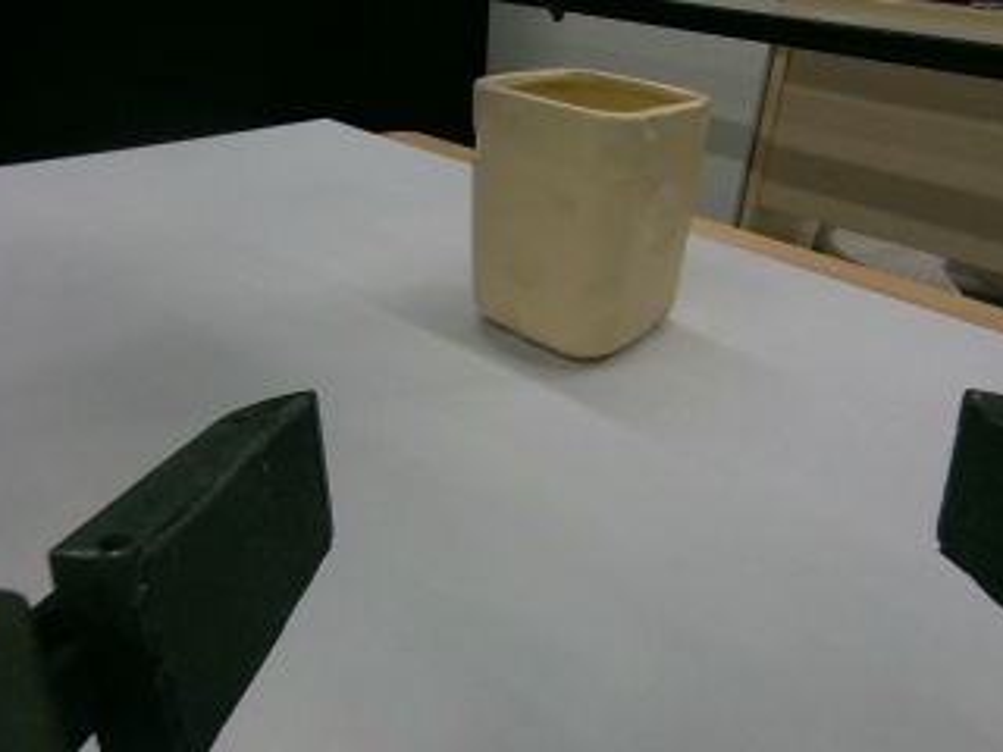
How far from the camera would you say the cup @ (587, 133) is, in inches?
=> 9.8 inches
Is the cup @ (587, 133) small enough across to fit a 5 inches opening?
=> yes
